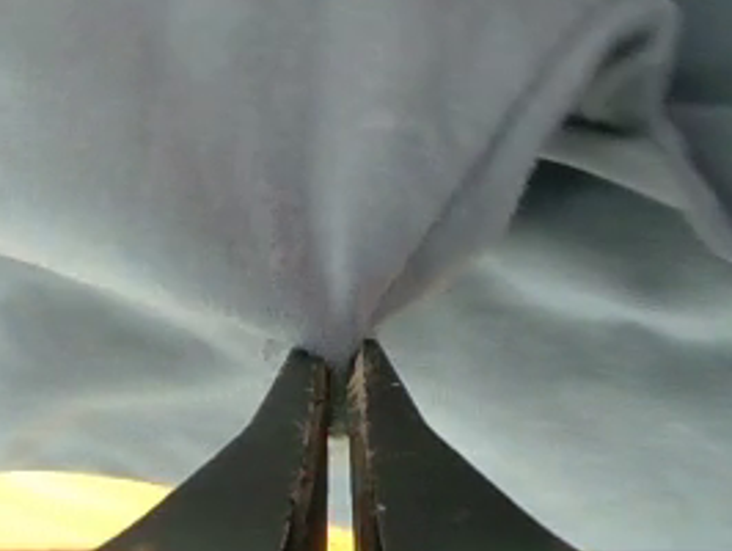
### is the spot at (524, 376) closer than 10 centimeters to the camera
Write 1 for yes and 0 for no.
0

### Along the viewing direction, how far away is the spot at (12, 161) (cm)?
17.5 centimeters

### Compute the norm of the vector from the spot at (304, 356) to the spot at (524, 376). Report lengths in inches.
2.5 inches

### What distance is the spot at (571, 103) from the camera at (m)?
0.141 meters

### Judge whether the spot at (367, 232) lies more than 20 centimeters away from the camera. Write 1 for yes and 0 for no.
0

